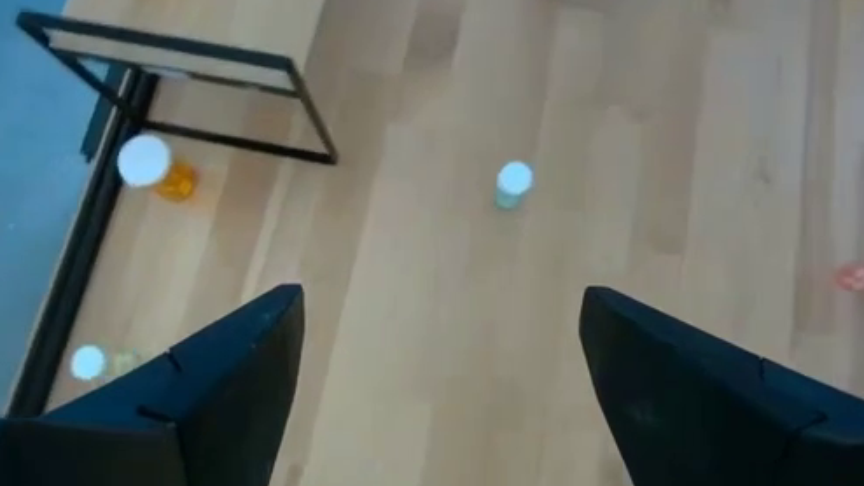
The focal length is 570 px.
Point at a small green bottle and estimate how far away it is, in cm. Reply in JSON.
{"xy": [513, 182], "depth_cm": 45.9}
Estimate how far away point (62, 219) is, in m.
1.407
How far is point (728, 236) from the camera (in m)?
0.495
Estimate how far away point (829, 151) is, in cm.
51.0
